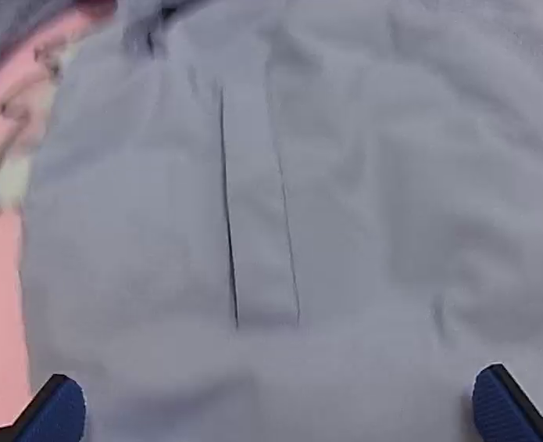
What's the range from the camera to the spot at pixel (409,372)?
4.9in
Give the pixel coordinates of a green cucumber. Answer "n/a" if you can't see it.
n/a
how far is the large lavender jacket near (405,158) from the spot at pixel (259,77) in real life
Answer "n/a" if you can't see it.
3.5in
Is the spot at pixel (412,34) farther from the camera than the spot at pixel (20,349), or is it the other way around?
The spot at pixel (412,34)
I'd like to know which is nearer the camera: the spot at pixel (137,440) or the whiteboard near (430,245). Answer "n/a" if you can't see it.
n/a
